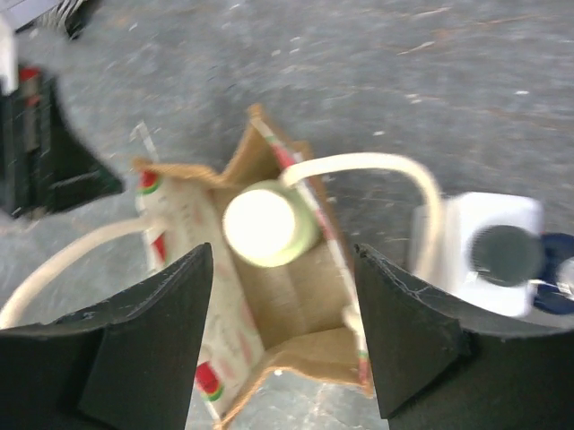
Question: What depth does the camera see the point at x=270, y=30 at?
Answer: About 0.409 m

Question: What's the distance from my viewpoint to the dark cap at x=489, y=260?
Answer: About 0.197 m

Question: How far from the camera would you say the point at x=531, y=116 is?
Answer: About 0.360 m

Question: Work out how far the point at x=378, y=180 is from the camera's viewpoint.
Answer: About 0.383 m

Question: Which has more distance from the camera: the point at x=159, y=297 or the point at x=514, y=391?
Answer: The point at x=159, y=297

